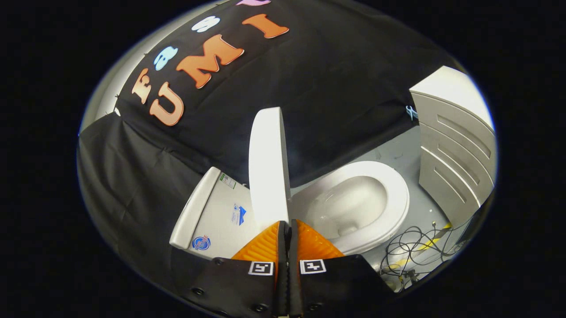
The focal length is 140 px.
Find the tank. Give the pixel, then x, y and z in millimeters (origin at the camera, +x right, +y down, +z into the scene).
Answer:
(212, 212), at (-216, 158, 362)

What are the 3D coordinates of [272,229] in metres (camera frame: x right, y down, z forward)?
(-0.013, 0.067, 0.118)

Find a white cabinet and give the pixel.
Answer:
[455, 145]

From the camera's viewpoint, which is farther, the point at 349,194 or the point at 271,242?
the point at 349,194

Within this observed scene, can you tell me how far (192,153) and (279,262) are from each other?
4.007 feet

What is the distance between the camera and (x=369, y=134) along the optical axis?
988 millimetres

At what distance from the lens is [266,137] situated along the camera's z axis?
0.152 m

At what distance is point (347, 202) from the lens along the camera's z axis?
0.538 m

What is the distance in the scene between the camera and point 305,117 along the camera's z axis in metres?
0.888

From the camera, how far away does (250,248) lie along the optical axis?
3.43 inches

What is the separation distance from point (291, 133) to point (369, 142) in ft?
2.146

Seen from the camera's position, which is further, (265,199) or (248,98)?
(248,98)

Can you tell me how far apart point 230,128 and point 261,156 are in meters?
0.874

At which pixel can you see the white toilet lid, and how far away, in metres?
(267, 168), 0.142 metres

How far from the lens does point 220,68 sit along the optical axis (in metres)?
0.611

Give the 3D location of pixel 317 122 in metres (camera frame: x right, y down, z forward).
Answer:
(0.207, -0.325, 0.917)

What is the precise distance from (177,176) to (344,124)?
1324 mm

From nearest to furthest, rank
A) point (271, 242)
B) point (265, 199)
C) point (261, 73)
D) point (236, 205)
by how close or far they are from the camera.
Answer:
1. point (271, 242)
2. point (265, 199)
3. point (236, 205)
4. point (261, 73)

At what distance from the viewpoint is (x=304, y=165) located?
1.178 metres

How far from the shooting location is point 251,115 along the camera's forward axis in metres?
0.851

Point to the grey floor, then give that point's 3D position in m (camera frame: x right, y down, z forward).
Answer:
[398, 152], at (0.802, -0.101, 0.815)
